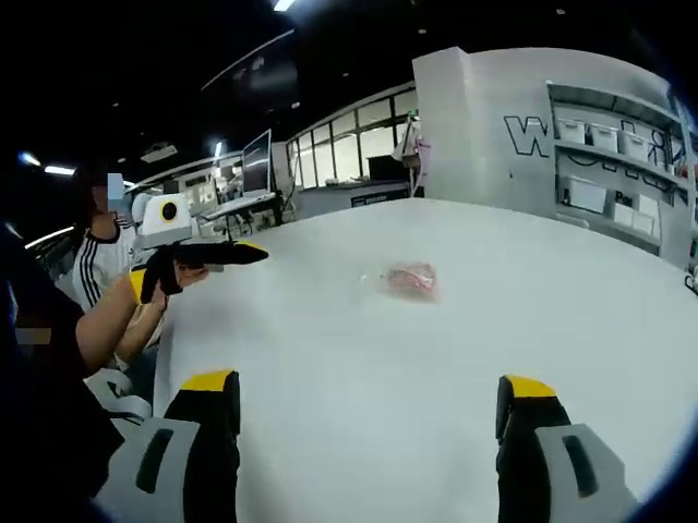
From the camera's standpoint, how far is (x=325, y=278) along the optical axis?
0.389 metres

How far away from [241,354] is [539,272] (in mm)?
482

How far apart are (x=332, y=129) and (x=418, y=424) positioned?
5.334 meters

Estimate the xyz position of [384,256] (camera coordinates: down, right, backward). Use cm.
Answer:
(-3.0, 4.6, -45.6)

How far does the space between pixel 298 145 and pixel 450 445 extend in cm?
616.2

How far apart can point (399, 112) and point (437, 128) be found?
127.2cm

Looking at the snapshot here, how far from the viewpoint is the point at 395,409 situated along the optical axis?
0.511ft

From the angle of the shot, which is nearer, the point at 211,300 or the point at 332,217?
the point at 211,300

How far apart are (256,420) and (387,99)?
4.336 metres

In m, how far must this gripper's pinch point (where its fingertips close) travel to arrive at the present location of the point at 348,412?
0.066

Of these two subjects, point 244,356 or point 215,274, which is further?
point 215,274

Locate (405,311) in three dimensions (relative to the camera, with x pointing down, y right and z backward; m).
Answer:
(0.049, 0.054, -0.280)

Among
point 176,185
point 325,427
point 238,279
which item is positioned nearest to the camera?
point 325,427

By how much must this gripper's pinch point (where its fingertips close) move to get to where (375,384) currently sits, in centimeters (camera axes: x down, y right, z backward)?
(4.2, 0.1, -5.5)

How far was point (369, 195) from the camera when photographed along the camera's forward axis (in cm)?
244.9

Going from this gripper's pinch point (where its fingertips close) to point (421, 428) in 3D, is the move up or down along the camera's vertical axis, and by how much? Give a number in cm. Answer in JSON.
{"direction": "down", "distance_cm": 6.0}

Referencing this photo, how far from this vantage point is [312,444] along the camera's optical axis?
0.130 m

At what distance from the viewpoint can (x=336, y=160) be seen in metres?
4.621

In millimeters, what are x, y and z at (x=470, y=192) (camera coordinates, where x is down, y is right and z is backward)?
(-942, 1294, -2401)

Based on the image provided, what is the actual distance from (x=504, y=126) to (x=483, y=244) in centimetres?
251.3

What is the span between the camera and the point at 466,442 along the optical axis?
4.59 inches

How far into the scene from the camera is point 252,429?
137mm

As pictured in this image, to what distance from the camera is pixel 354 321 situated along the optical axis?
0.269 meters

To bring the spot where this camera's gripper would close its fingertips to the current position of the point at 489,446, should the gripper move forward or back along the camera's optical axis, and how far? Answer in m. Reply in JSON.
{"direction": "back", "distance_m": 0.020}

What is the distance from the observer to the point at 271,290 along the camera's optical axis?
0.361 m

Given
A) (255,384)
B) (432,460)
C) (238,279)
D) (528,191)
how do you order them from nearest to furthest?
(432,460) < (255,384) < (238,279) < (528,191)

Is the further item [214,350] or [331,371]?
[214,350]
